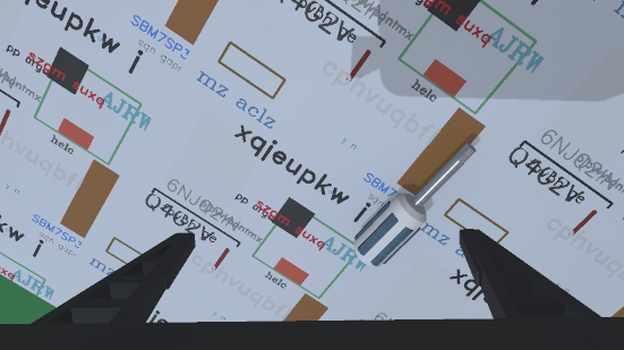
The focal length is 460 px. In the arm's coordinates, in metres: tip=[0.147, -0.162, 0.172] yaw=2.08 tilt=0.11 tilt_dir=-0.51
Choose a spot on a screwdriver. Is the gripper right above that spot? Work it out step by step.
Screwdriver: at (402, 216)
Spot straight below the gripper: (361, 109)
Gap right in the picture ≈ 0.025 m
Gap up in the picture ≈ -0.055 m
Picture right, in the arm's axes = (cos(yaw), sin(yaw)) = (cos(2.08), sin(2.08)) = (-0.487, 0.873)
Picture up, in the arm's axes = (-sin(yaw), cos(yaw)) = (-0.873, -0.487)
Move = gap right × picture right + gap up × picture up = 0.025 × (-0.487, 0.873) + (-0.055) × (-0.873, -0.487) = (0.036, 0.049) m
Target = tip + move = (0.147, -0.162) + (0.036, 0.049) = (0.183, -0.113) m
Length of the move = √(0.036² + 0.049²) = 0.061 m
Lined up (within 0.02 m)? 0.061 ≥ 0.02, so no
